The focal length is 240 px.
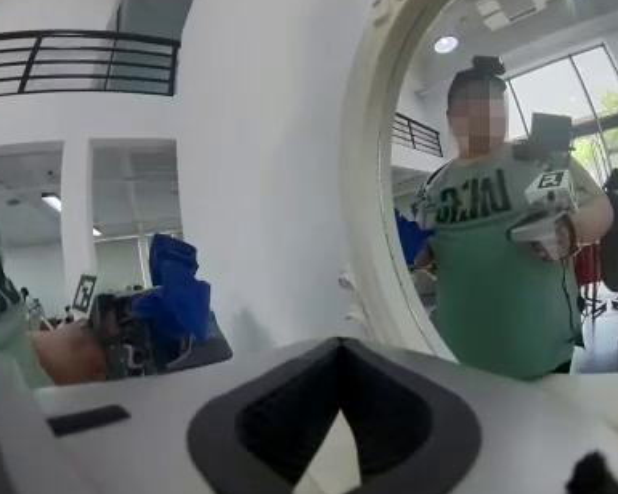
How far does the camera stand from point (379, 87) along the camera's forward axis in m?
0.26

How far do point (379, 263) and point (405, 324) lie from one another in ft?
0.29

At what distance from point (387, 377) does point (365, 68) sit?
1.087 feet

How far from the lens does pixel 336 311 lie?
0.41 metres

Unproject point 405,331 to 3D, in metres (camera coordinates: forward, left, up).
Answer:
(0.294, -0.122, -0.112)

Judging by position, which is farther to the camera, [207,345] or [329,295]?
[207,345]

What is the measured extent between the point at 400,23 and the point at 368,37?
0.05 m

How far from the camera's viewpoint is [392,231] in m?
0.31

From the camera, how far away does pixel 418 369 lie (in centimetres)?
7.5

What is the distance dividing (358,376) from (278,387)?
1.50 inches

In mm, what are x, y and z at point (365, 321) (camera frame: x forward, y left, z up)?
(343, -80, -110)

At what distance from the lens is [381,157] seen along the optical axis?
0.989ft

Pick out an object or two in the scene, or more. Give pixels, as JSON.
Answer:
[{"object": "mirror", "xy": [578, 164]}]

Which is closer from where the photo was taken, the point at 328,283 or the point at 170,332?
the point at 170,332

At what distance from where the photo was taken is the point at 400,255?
31.4cm

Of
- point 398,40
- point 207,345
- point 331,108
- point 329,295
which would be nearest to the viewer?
point 398,40

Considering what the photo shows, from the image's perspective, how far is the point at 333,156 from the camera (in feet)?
1.16

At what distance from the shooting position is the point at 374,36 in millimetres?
231
